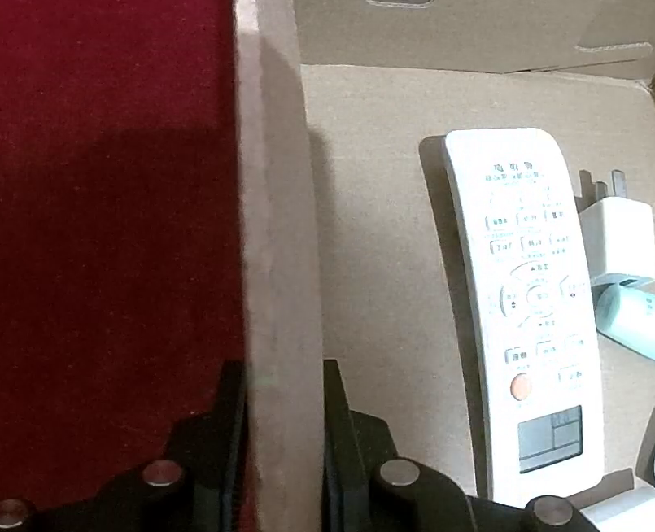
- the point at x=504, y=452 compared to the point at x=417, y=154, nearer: the point at x=504, y=452
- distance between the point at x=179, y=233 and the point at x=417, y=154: 0.095 meters
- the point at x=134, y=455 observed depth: 0.150 meters
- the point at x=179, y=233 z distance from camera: 0.173 meters
